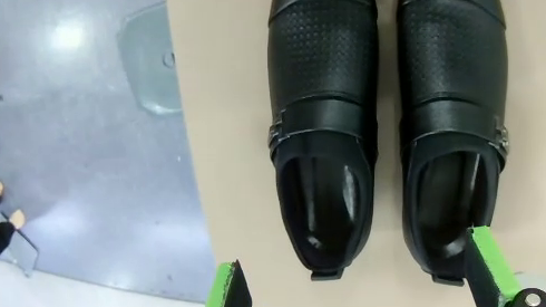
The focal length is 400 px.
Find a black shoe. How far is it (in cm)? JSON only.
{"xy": [323, 45], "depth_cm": 27.1}
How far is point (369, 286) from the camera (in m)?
0.410
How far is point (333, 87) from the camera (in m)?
0.262
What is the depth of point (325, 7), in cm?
27.3
